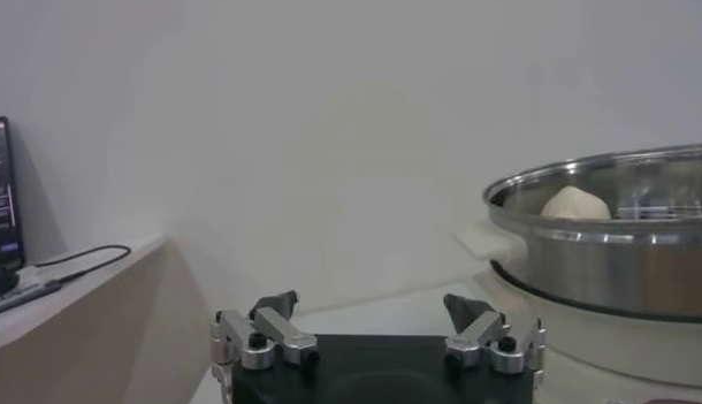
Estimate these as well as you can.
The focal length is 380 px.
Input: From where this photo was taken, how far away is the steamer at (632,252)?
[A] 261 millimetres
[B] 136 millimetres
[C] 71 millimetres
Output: A
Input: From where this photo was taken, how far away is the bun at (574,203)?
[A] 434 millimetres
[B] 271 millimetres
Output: A
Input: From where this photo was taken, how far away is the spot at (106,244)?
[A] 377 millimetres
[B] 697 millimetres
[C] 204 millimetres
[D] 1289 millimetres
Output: B
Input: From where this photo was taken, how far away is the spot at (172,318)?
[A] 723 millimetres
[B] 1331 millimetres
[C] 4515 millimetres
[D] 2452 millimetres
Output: A
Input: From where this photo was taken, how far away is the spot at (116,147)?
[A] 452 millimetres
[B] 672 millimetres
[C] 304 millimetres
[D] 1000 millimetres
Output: B
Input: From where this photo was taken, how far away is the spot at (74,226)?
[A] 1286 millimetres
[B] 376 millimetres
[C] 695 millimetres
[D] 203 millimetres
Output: C
